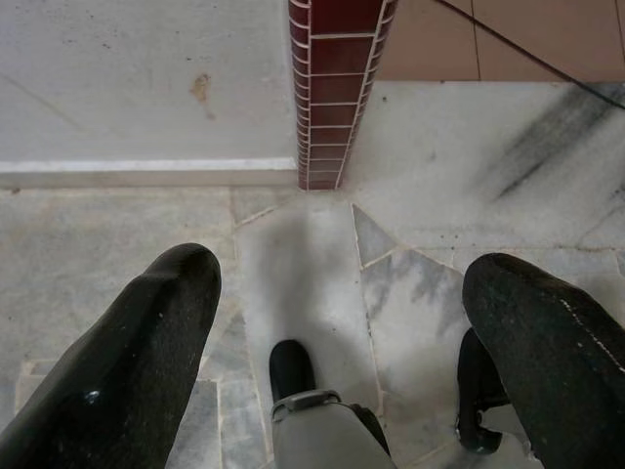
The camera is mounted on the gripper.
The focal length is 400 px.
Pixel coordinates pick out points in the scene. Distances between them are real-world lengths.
Q: How far is the point at (70, 18) to the point at (166, 315)?
A: Roughly 33.4 centimeters in a straight line.
Q: How far does the camera sit from the point at (166, 315)?
A: Depth: 6.9 centimeters.
Q: The point at (218, 212) closer than 40 centimeters to the lens? Return a boolean.
A: False
Q: Which is closer to where the photo was taken from, the point at (70, 18) or the point at (300, 343)?
A: The point at (70, 18), it seems.
Q: Guess how far the point at (197, 211) is from the lens.
A: About 69.5 centimeters.
Q: Estimate how far from the lens the point at (438, 151) is.
A: I'd say 72.0 centimeters.
Q: What distance is there between the point at (438, 151) and the point at (115, 260)?
A: Somewhere around 60.3 centimeters.
